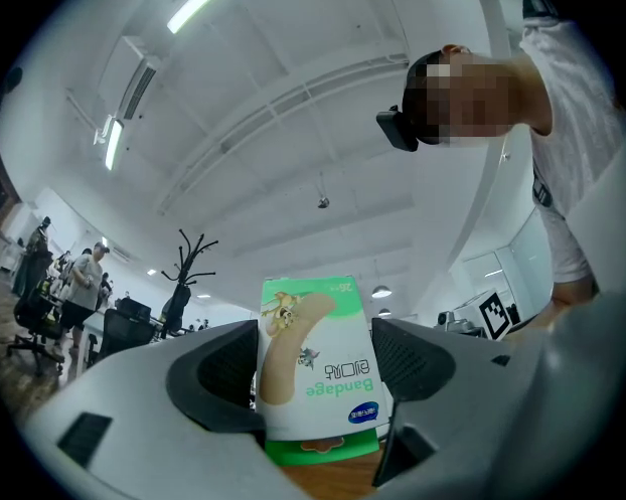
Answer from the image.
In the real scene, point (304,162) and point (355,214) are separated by 39.7 inches, point to point.
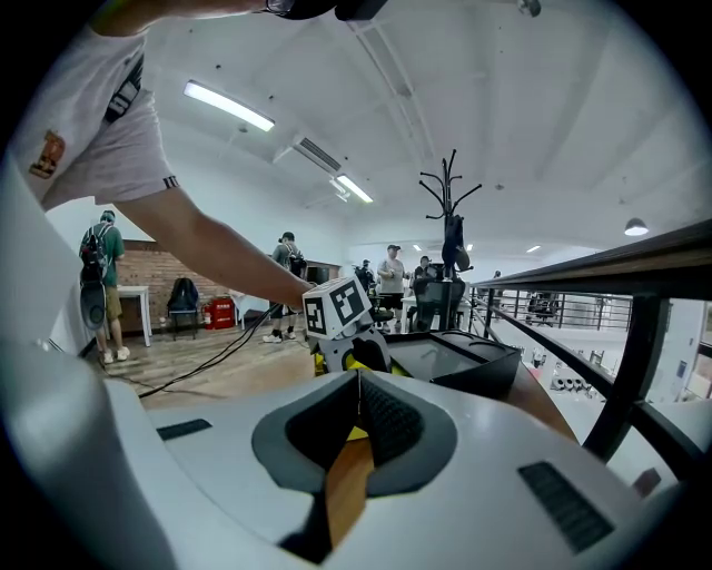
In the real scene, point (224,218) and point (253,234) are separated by 21.5 inches, point to point.
